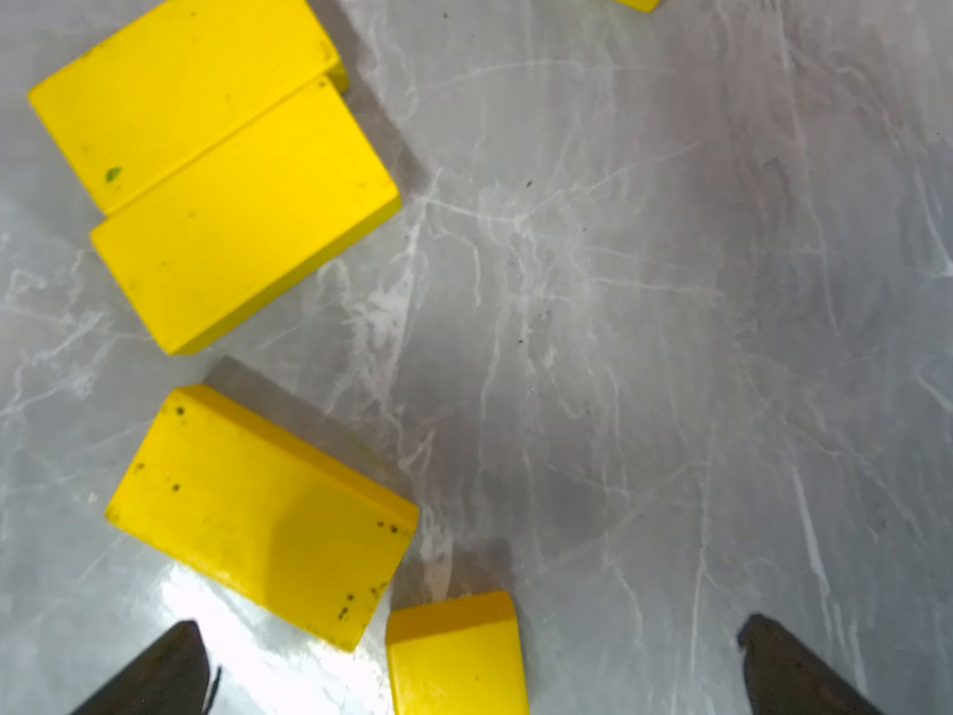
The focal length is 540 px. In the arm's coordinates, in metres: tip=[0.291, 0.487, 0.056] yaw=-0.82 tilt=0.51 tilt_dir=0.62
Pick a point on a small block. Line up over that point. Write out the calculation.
Small block: pixel (462, 693)
Where the gripper would land: (468, 569)
Offset right in the picture ≈ -0.001 m
Offset up in the picture ≈ -0.021 m
Picture right, in the arm's axes = (cos(yaw), sin(yaw)) = (cos(-0.82), sin(-0.82)) = (0.682, -0.731)
Picture up, in the arm's axes = (-sin(yaw), cos(yaw)) = (0.731, 0.682)
Move = offset right · picture right + offset up · picture up = -0.001 · (0.682, -0.731) + (-0.021) · (0.731, 0.682) = (-0.016, -0.014) m
Goal = tip + move = (0.291, 0.487) + (-0.016, -0.014) = (0.275, 0.473) m
Length of the move = √((-0.016)² + (-0.014)²) = 0.021 m
Lined up to begin with (within 0.02 m)? 0.021 ≥ 0.02, so no
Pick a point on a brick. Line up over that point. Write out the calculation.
Brick: pixel (262, 515)
Where the gripper would land: (468, 569)
Offset right in the picture ≈ -0.045 m
Offset up in the picture ≈ 0.018 m
Picture right, in the arm's axes = (cos(yaw), sin(yaw)) = (cos(-0.82), sin(-0.82)) = (0.682, -0.731)
Picture up, in the arm's axes = (-sin(yaw), cos(yaw)) = (0.731, 0.682)
Move = offset right · picture right + offset up · picture up = -0.045 · (0.682, -0.731) + 0.018 · (0.731, 0.682) = (-0.018, 0.045) m
Goal = tip + move = (0.291, 0.487) + (-0.018, 0.045) = (0.273, 0.532) m
Length of the move = √((-0.018)² + 0.045²) = 0.048 m
Lined up to begin with (within 0.02 m)? 0.048 ≥ 0.02, so no
